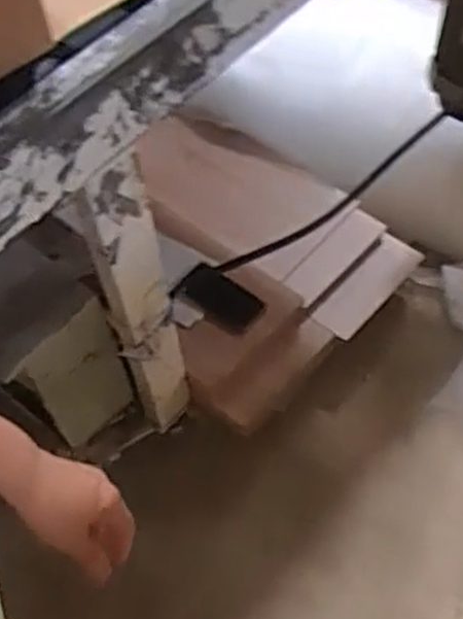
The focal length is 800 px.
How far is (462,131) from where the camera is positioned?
1635 mm

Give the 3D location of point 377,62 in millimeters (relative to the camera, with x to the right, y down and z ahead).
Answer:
(298, -491, 1683)

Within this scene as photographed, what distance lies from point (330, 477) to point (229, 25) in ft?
2.691

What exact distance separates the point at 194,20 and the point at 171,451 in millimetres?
823

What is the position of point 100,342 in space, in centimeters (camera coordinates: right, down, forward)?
(-19.7, 5.4, 123.6)

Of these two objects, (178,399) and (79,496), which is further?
(178,399)

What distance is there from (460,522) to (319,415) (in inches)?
12.95

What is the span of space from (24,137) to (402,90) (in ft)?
3.489

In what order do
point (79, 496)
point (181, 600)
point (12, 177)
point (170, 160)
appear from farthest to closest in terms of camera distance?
point (170, 160), point (181, 600), point (12, 177), point (79, 496)

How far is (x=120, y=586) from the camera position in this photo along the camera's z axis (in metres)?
1.349

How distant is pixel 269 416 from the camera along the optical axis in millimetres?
1518

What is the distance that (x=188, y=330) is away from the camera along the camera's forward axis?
1.421 metres

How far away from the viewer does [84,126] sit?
0.867 m

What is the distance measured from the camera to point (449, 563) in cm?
133.2

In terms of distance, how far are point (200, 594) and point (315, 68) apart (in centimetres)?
106.6

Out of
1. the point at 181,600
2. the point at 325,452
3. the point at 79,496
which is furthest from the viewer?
the point at 325,452

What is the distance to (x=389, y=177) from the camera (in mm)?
1779

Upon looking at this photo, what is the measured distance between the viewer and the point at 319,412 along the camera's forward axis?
152.0 centimetres

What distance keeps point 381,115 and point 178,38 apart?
0.860 metres

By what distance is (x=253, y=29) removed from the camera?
39.80 inches

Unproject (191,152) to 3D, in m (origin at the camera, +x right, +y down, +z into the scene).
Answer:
(-0.076, -0.306, 1.670)

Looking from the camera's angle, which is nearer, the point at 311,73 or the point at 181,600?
the point at 181,600
